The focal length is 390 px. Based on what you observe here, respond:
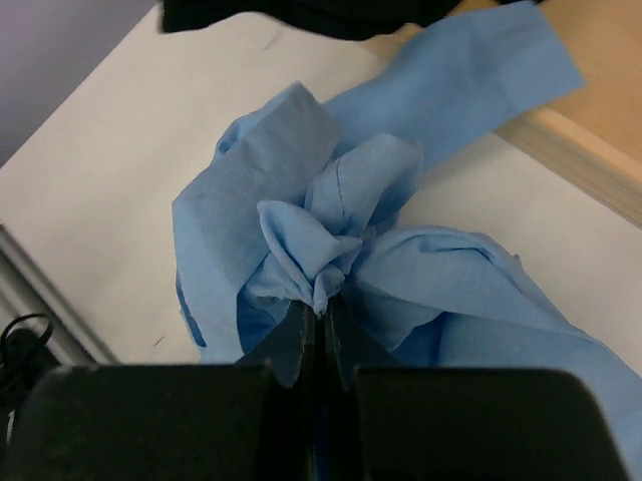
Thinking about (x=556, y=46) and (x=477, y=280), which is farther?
(x=556, y=46)

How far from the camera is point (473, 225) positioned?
0.349m

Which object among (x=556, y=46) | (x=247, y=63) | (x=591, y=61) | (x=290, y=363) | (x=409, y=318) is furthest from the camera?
(x=247, y=63)

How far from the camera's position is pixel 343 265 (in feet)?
0.435

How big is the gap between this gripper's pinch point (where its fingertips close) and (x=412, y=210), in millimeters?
231

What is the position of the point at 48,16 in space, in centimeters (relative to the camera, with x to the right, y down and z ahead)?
(-29.6, -24.5, 41.7)

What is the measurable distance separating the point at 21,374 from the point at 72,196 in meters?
0.185

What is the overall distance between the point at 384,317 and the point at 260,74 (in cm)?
34.5

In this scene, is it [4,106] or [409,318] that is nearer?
[409,318]

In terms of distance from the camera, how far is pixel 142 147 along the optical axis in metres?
0.415

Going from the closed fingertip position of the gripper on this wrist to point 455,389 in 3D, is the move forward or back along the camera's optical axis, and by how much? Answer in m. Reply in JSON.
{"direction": "back", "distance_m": 0.116}

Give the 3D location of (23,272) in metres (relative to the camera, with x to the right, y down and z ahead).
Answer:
(-0.321, 0.029, 0.414)

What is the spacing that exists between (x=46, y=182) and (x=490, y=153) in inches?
18.21

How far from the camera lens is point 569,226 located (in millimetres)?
337

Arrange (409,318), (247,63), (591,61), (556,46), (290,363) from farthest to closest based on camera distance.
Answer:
(247,63)
(591,61)
(556,46)
(409,318)
(290,363)

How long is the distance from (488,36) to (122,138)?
1.209ft

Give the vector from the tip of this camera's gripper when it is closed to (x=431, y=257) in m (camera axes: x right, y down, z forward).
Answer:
(0.043, -0.015, 0.002)

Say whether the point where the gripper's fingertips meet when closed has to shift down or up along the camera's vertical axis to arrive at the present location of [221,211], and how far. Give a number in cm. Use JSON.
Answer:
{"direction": "up", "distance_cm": 3.1}

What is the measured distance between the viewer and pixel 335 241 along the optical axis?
0.412ft

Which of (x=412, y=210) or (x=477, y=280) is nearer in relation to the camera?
(x=477, y=280)

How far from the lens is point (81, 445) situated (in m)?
0.030

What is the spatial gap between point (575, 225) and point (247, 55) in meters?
0.361

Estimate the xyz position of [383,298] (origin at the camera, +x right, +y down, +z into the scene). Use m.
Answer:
(0.022, 0.020, 0.145)

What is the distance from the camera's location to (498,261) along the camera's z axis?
6.05 inches

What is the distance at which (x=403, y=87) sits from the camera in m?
0.312

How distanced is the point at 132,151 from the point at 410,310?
14.94 inches

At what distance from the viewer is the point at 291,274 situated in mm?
124
